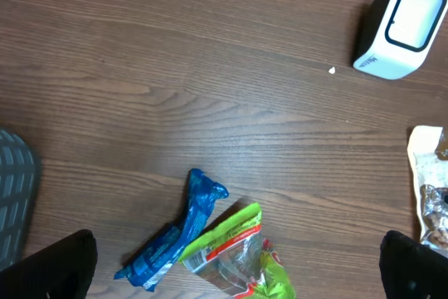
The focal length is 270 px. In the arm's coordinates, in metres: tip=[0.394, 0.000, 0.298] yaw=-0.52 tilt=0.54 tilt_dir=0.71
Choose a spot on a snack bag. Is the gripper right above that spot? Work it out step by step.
Snack bag: at (230, 257)
Where the gripper would land: (194, 184)
Error right in the image ≈ 0.044 m
Error up in the image ≈ -0.091 m
Image right, in the arm's axes = (cos(yaw), sin(yaw)) = (cos(-0.52), sin(-0.52)) = (0.868, -0.497)
Image up, in the arm's axes = (-sin(yaw), cos(yaw)) = (0.497, 0.868)
Move = error right * image right + error up * image up = 0.044 * (0.868, -0.497) + (-0.091) * (0.497, 0.868) = (-0.007, -0.101) m
Target = tip + move = (0.394, 0.000) + (-0.007, -0.101) = (0.387, -0.101) m
Distance to move = sqrt((-0.007)^2 + (-0.101)^2) = 0.101 m
Lined up (within 0.02 m)? 0.101 >= 0.02, so no
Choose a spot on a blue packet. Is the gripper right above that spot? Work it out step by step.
Blue packet: at (145, 270)
Where the gripper would land: (194, 184)
Error right in the image ≈ -0.062 m
Error up in the image ≈ -0.108 m
Image right, in the arm's axes = (cos(yaw), sin(yaw)) = (cos(-0.52), sin(-0.52)) = (0.868, -0.497)
Image up, in the arm's axes = (-sin(yaw), cos(yaw)) = (0.497, 0.868)
Move = error right * image right + error up * image up = -0.062 * (0.868, -0.497) + (-0.108) * (0.497, 0.868) = (-0.107, -0.063) m
Target = tip + move = (0.394, 0.000) + (-0.107, -0.063) = (0.287, -0.063) m
Distance to move = sqrt((-0.107)^2 + (-0.063)^2) = 0.124 m
Lined up (within 0.02 m)? 0.124 >= 0.02, so no
